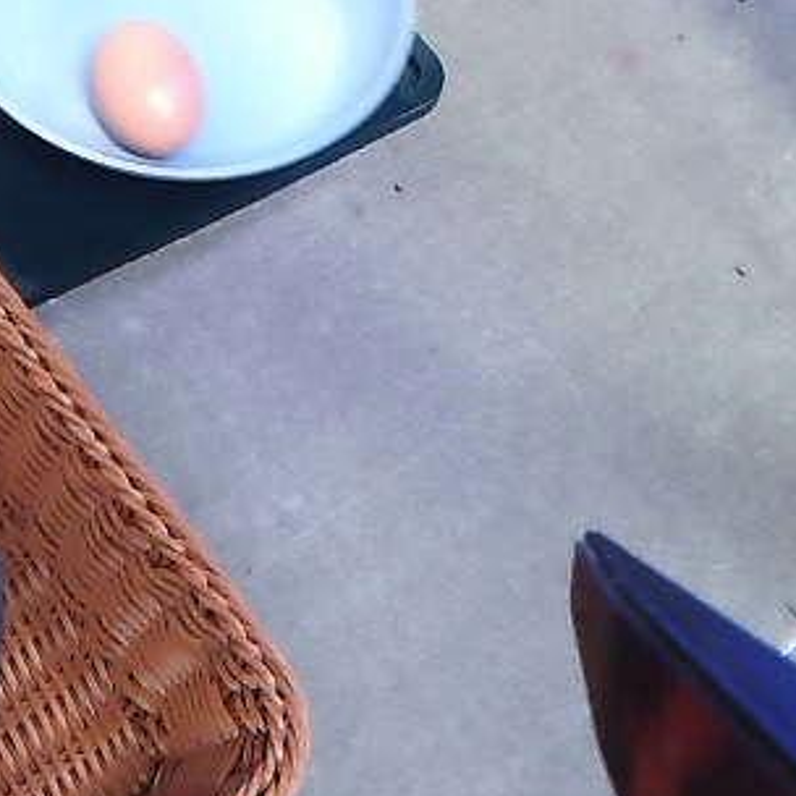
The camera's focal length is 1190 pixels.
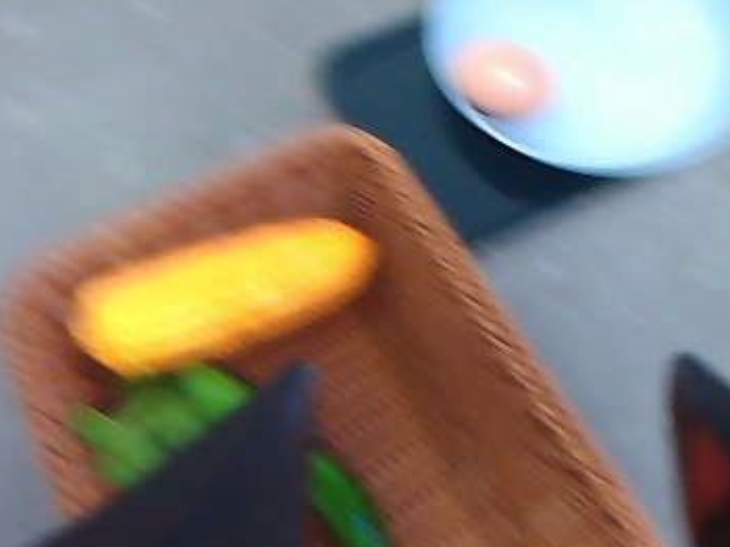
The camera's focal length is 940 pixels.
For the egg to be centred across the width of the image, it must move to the left.
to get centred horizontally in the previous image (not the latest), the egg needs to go right.
